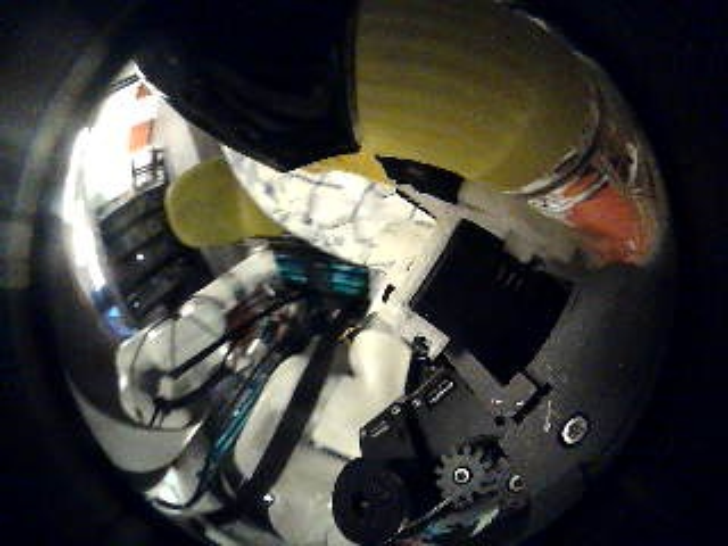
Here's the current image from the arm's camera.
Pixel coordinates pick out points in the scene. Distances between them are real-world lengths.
### Please compute the straight-line distance between the spot at pixel (271,176) and the spot at pixel (246,219).
The actual distance between the spot at pixel (271,176) and the spot at pixel (246,219) is close to 0.732 m.

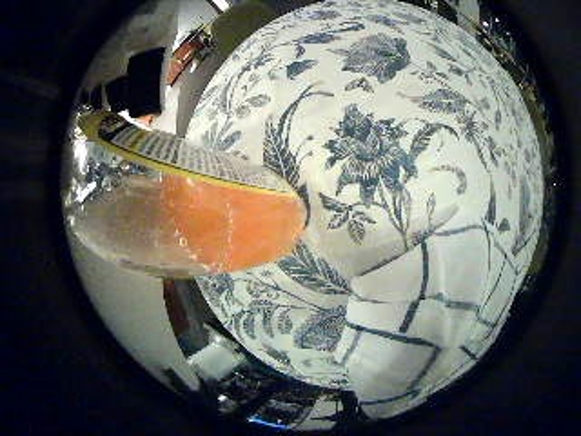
### Please compute the straight-line distance between the spot at pixel (307,60) and the spot at pixel (394,258).
The actual distance between the spot at pixel (307,60) and the spot at pixel (394,258) is close to 0.220 m.

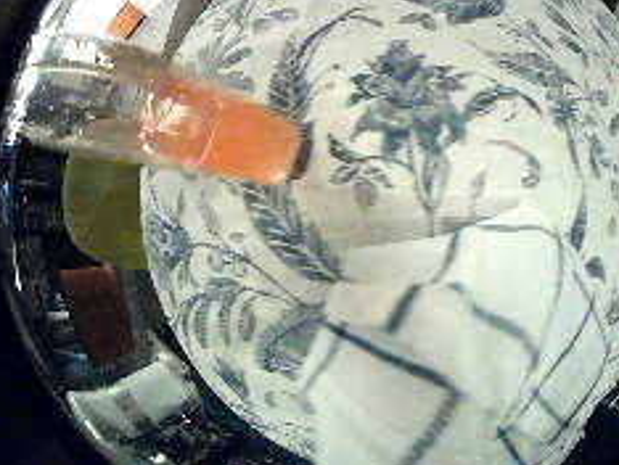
### Please compute the straight-line distance between the spot at pixel (493,254) and the spot at pixel (247,252).
The actual distance between the spot at pixel (493,254) and the spot at pixel (247,252) is close to 0.133 m.

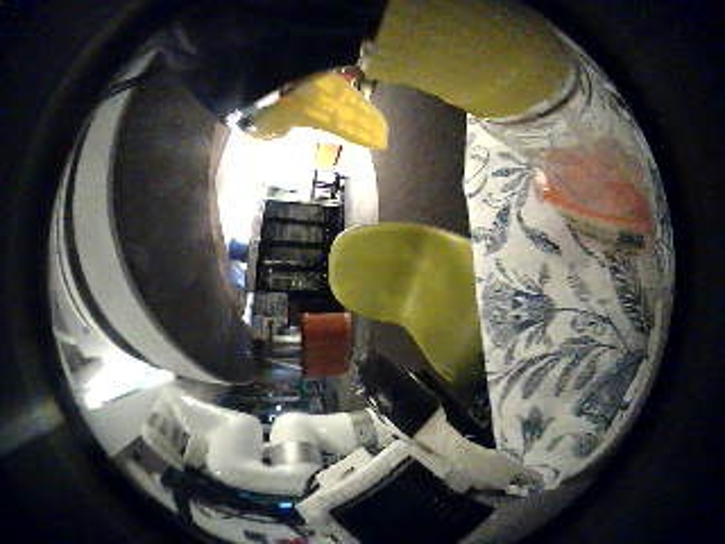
### Please compute the straight-line distance between the spot at pixel (347,318) and the spot at pixel (282,252).
The actual distance between the spot at pixel (347,318) and the spot at pixel (282,252) is close to 1.620 m.

